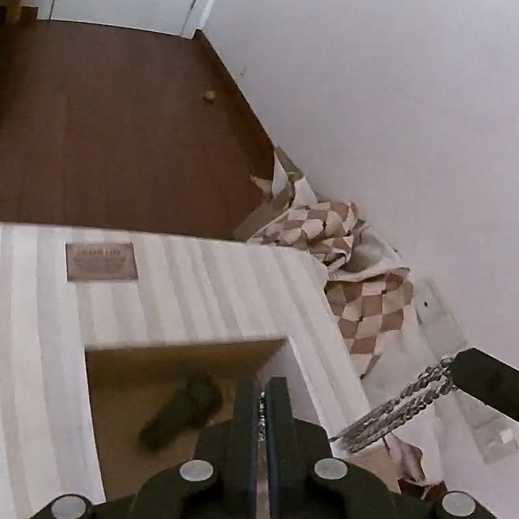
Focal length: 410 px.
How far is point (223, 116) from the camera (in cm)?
163.9
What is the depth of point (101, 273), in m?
0.396
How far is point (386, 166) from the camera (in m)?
1.005
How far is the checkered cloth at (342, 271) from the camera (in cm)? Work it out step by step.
Physical size: about 35.7 cm
Edges: (291, 208), (392, 334)
Size in pixels = sqrt((392 - 291)^2 + (334 - 208)^2) = 161 px
Distance = focal length * physical size / size in pixels = 410 * 35.7 / 161 = 90.9 cm
